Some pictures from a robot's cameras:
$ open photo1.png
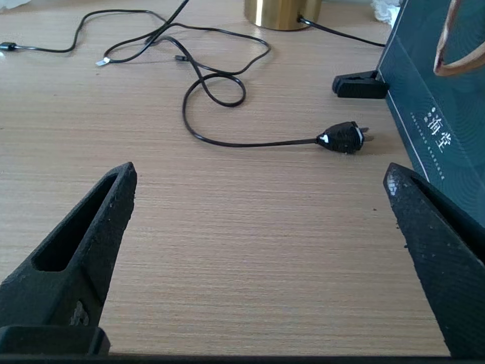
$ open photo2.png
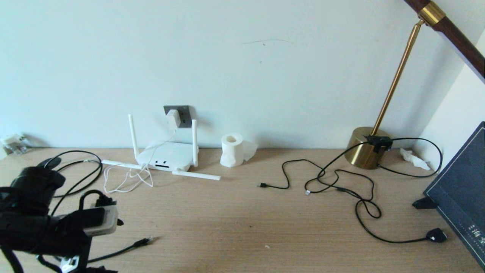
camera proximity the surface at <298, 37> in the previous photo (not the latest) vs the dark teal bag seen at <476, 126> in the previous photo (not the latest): dark teal bag seen at <476, 126> in the previous photo (not the latest)
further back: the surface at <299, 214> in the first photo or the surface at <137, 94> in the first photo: surface at <137, 94> in the first photo
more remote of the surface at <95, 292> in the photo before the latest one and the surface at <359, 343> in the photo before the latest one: surface at <359, 343> in the photo before the latest one
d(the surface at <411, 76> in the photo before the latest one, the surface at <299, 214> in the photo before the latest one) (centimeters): 20.7
